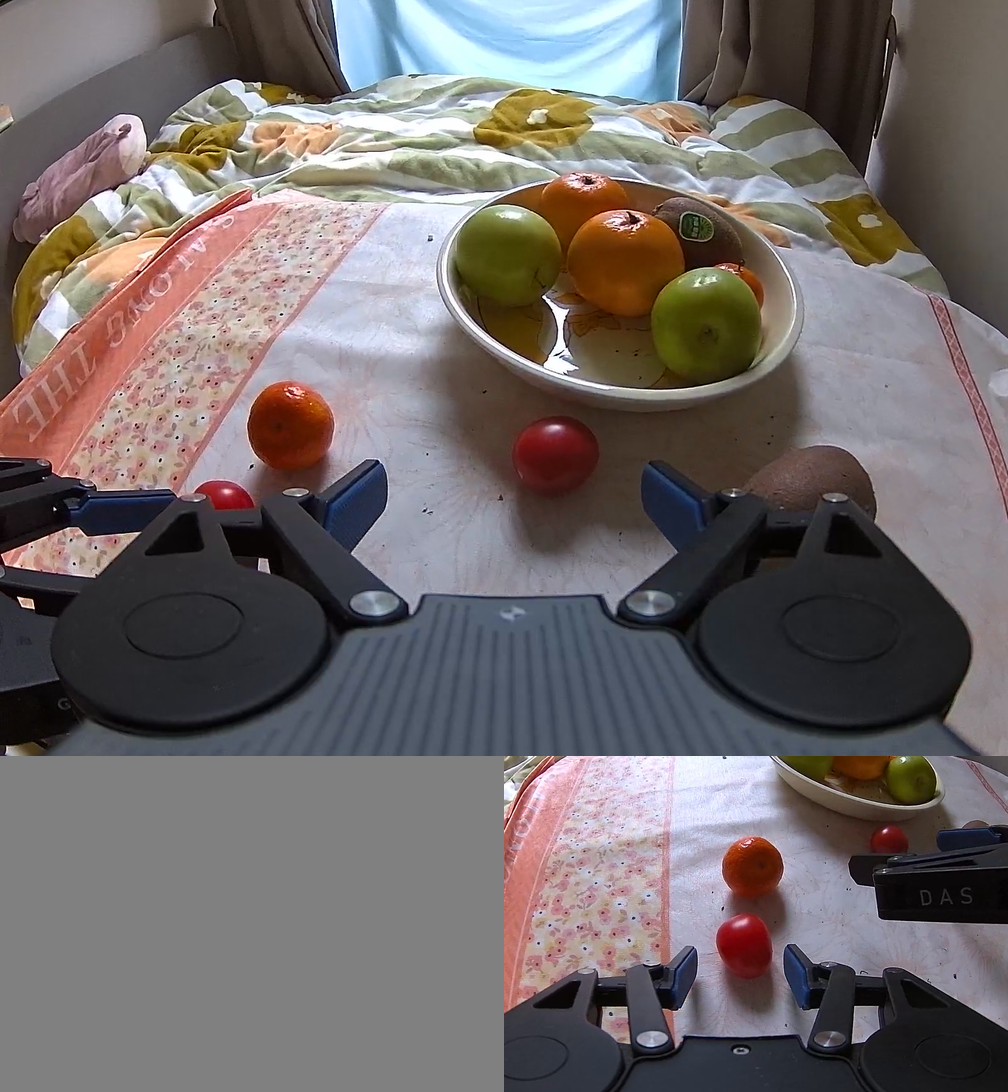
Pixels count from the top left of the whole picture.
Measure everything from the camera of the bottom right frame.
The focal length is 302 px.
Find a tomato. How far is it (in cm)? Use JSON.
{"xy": [744, 946], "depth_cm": 15.4}
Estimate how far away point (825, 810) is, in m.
0.26
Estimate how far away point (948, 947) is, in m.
0.17
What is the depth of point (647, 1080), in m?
0.05
